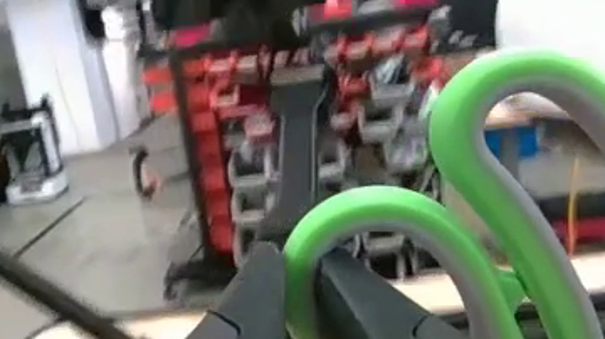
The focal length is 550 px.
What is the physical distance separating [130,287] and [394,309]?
2873 millimetres

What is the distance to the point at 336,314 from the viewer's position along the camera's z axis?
3.22 inches

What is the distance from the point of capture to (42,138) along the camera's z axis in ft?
15.60

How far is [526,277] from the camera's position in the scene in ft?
0.34

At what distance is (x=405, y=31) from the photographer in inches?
79.98

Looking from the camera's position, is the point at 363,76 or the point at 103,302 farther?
the point at 103,302

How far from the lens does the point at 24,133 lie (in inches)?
185.22

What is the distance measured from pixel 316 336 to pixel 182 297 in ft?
8.49

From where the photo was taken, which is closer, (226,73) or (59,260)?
(226,73)

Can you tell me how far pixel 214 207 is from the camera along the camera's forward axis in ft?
8.02

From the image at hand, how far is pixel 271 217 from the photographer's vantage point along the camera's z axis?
522mm

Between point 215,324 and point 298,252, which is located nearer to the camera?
point 215,324

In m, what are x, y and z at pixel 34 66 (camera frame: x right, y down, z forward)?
(-2.486, -0.959, 4.797)

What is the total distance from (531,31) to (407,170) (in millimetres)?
1777

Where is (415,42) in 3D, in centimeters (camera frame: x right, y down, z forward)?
(40.2, -45.8, 201.6)

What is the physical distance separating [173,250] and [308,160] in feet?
7.95

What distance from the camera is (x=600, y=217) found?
7.158ft

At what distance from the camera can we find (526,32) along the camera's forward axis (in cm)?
34.4

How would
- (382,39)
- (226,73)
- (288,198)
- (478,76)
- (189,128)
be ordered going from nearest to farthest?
(478,76) → (288,198) → (382,39) → (226,73) → (189,128)

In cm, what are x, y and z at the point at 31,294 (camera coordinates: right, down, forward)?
(-25.2, 11.6, 47.8)

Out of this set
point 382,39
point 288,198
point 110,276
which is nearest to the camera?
point 288,198

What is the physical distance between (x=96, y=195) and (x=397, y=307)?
197.30 inches

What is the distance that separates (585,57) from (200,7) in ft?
0.70
